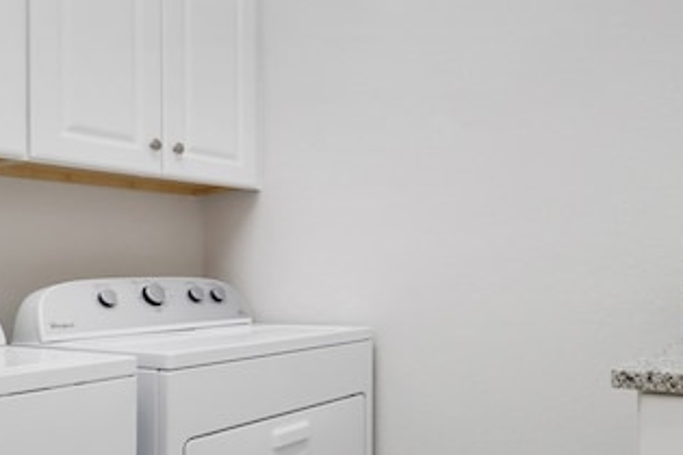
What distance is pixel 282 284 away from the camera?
2258 millimetres

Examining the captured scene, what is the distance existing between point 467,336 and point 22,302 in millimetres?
1238

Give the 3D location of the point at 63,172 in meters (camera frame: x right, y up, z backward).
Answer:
(-0.77, 0.14, -2.04)

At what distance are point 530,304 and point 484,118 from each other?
0.53 metres

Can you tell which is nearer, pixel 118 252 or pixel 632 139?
pixel 632 139

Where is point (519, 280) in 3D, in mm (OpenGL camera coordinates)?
(477, -143, -1734)

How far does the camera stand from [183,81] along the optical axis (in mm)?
2107

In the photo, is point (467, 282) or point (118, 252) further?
point (118, 252)

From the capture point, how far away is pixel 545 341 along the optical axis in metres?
1.68

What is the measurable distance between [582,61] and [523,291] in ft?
1.97

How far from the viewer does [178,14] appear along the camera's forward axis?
211 centimetres

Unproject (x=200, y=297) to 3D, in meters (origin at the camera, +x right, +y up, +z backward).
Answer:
(-0.44, -0.23, -2.19)

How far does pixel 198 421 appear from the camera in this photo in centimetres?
145

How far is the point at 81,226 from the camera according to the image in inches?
87.2

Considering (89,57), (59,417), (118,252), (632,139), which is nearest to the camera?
(59,417)

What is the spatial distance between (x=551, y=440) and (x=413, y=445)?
0.44m

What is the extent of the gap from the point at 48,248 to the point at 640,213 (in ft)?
5.56

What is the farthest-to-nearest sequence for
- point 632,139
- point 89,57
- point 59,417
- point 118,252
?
point 118,252 → point 89,57 → point 632,139 → point 59,417

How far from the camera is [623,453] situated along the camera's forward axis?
1.54 meters

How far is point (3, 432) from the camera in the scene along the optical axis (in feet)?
3.82

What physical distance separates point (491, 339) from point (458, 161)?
0.50 meters

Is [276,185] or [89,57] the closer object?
[89,57]

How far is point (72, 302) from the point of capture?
183 cm
